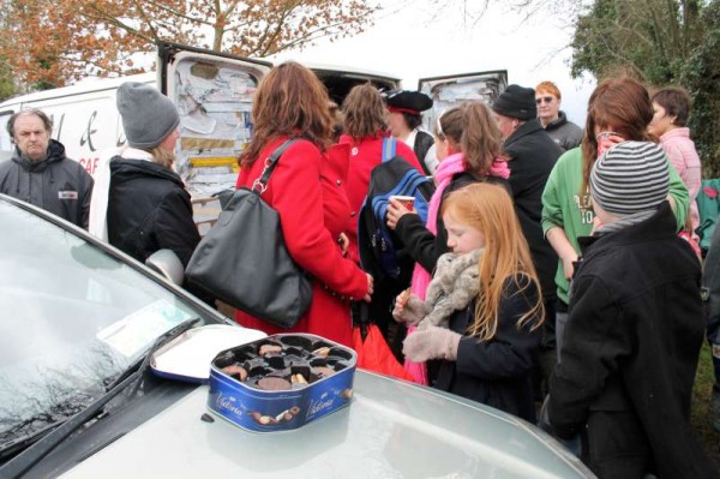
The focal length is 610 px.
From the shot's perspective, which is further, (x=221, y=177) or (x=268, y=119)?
(x=221, y=177)

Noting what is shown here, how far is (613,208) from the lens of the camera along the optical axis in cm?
197

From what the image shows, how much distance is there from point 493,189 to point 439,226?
38cm

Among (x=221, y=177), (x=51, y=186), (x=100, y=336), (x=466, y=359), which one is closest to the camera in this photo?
(x=100, y=336)

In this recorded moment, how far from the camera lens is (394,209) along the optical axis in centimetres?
307

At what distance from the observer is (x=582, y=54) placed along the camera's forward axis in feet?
65.5

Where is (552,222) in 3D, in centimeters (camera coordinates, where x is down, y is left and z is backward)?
(-8, -95, -298)

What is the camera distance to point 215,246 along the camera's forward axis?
2.35 metres

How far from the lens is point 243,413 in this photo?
4.75 feet

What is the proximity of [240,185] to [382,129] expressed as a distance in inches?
46.9

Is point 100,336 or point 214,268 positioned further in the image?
point 214,268

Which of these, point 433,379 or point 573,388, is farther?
point 433,379

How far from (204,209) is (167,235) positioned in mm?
2939

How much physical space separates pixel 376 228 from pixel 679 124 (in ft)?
7.43

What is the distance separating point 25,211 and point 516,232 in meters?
1.85

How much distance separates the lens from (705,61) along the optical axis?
11.4 m

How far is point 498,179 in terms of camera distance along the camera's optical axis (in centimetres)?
287

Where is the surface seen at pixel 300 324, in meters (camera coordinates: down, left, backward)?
(0.37, 0.26, -2.61)

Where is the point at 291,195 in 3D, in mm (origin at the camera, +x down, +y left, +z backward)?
(-177, 274, -2414)

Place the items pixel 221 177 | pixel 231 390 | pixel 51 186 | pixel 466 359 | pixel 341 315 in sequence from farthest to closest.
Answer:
pixel 221 177 > pixel 51 186 > pixel 341 315 > pixel 466 359 > pixel 231 390

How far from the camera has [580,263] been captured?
201 cm

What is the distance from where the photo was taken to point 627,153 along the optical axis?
1.95 m

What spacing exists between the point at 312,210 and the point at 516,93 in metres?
1.67
